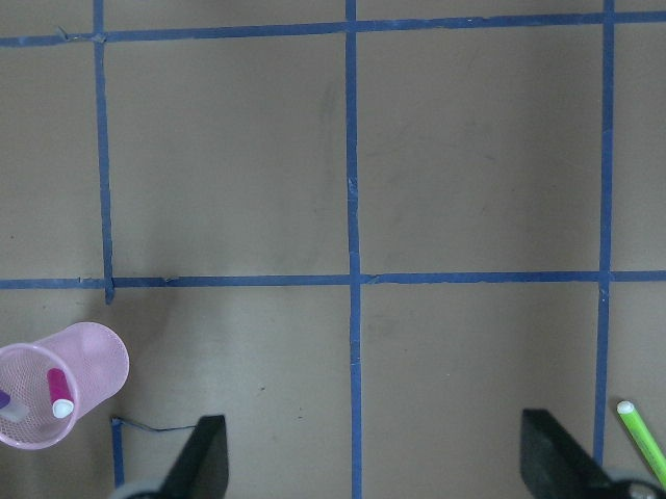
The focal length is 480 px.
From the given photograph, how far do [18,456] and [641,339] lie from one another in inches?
25.32

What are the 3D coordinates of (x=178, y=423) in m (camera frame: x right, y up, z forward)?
(-0.160, -0.178, 0.493)

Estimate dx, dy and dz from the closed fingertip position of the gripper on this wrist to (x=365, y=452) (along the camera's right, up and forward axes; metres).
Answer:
(0.019, -0.147, 0.326)

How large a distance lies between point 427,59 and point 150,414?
44.3 cm

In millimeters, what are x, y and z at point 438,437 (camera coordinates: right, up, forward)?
(103, -187, 481)

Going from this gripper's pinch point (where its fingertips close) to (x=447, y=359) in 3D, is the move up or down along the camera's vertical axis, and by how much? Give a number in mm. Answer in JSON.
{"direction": "down", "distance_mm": 50}

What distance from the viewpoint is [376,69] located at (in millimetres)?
454

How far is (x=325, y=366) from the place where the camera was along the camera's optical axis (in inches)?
18.92

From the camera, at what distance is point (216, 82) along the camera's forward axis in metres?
0.46

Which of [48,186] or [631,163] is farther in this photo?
[48,186]

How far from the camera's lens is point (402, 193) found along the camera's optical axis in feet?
1.52

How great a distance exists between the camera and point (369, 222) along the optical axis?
1.531 feet

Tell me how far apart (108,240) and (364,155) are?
267 mm

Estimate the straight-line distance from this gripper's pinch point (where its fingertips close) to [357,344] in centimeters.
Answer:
31.9

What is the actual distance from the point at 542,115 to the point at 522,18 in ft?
0.30

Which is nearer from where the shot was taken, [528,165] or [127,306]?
[528,165]

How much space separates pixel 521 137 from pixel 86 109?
16.47 inches

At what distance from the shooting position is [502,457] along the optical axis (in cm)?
47.9

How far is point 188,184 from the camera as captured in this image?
0.47 m

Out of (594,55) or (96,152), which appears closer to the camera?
(594,55)

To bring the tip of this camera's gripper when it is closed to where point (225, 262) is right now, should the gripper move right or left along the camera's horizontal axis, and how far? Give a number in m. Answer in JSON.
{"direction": "left", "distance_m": 0.120}

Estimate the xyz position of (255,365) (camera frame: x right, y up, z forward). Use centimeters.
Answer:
(-8.0, -11.6, 48.4)

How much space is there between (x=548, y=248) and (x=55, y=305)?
0.49 m

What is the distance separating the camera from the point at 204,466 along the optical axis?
122mm

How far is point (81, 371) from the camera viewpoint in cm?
40.7
